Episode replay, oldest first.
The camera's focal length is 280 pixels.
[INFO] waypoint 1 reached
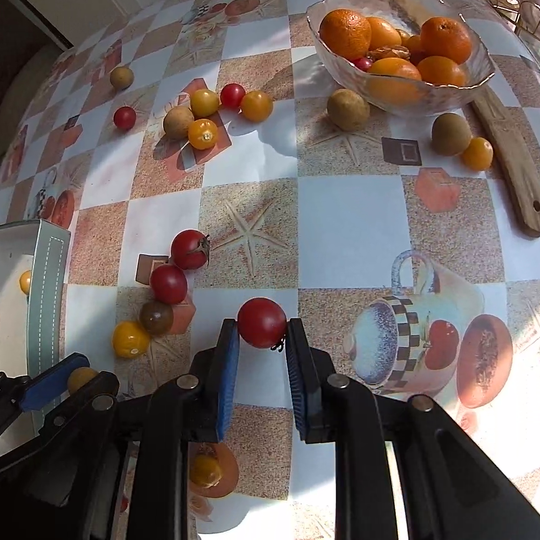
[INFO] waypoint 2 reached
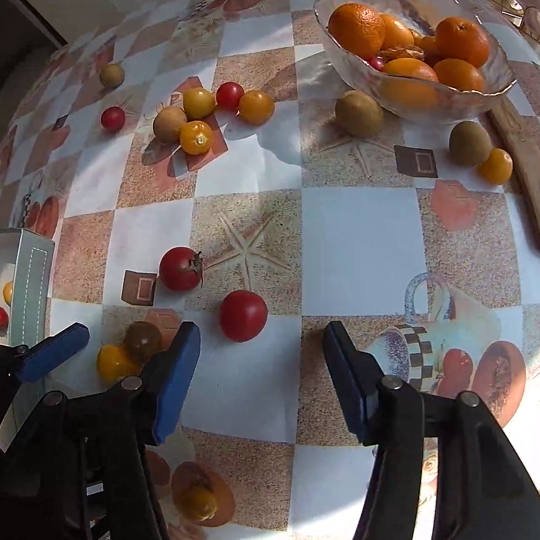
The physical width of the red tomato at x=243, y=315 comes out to 2.2 cm.
